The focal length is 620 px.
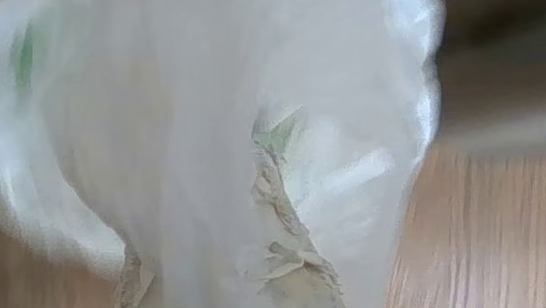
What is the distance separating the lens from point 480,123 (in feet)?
2.126

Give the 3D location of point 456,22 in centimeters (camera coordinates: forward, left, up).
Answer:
(61.4, -16.2, 11.9)

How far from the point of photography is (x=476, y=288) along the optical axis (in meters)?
0.747

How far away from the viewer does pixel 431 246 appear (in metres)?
0.738

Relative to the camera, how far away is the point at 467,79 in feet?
2.029

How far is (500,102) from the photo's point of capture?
0.590 meters

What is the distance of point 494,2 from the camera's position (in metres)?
0.559

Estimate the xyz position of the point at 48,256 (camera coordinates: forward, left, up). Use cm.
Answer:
(65.7, 25.2, -11.5)

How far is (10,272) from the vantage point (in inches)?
25.53

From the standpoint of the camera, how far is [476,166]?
75.0cm

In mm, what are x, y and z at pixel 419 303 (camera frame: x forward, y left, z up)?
(734, -161, -171)

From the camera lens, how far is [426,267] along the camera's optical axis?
736 mm
